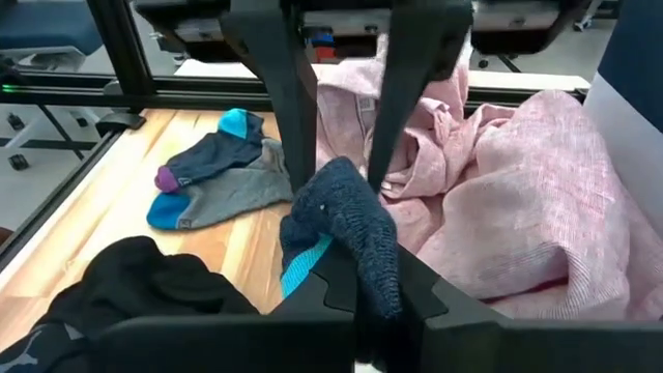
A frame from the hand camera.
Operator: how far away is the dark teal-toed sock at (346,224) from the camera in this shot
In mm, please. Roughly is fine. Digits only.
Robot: 92
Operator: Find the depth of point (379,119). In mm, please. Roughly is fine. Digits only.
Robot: 131
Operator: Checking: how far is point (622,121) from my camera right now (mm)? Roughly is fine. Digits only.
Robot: 233
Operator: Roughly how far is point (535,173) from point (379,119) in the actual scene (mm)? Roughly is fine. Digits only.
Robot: 93
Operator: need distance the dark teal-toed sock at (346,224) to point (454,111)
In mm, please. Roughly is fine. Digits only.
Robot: 316
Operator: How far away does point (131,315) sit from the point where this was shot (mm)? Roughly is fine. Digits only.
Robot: 180
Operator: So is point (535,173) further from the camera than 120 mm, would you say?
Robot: Yes
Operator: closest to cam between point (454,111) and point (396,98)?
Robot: point (396,98)
